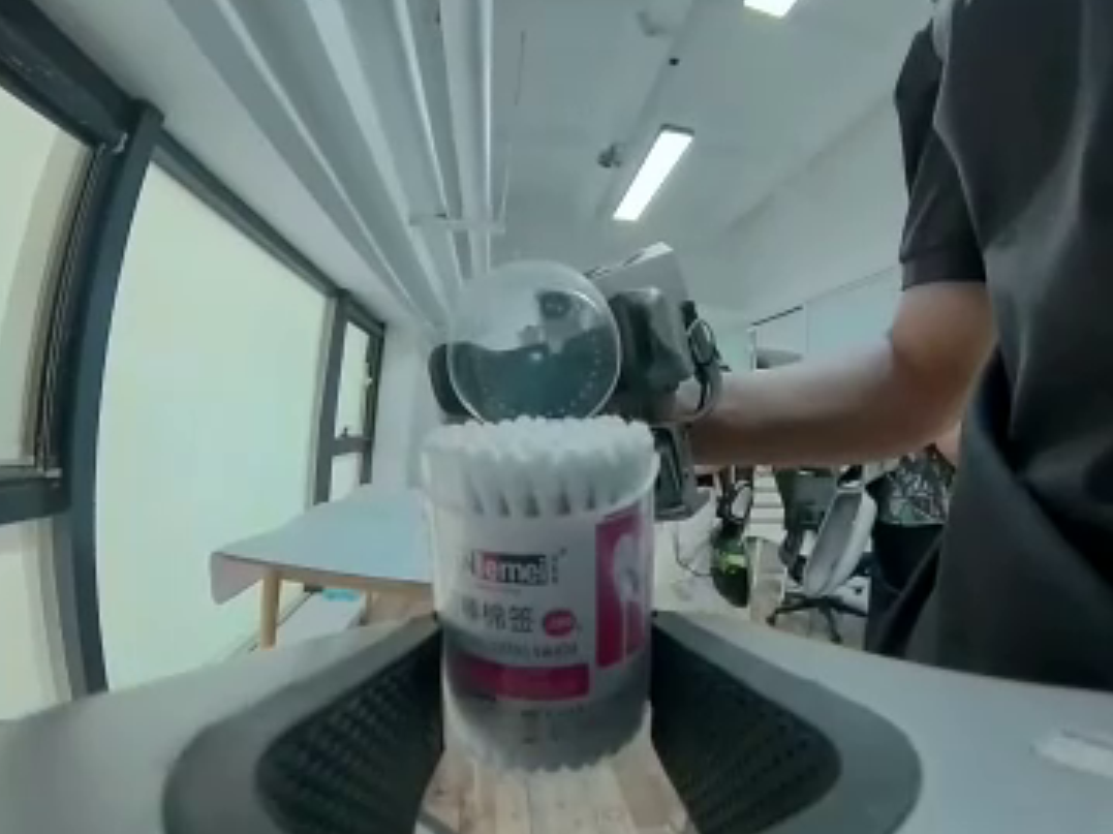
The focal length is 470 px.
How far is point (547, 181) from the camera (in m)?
3.947
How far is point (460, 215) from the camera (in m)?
1.963
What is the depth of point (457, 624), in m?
0.097
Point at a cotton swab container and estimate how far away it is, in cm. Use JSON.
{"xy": [540, 510], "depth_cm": 8.5}
